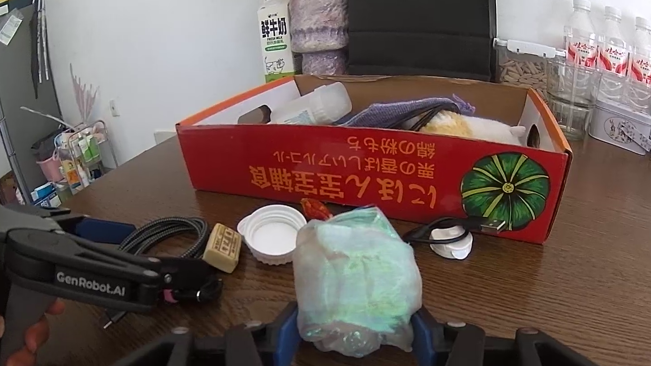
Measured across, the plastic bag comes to 4.7cm.
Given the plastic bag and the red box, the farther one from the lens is the red box.
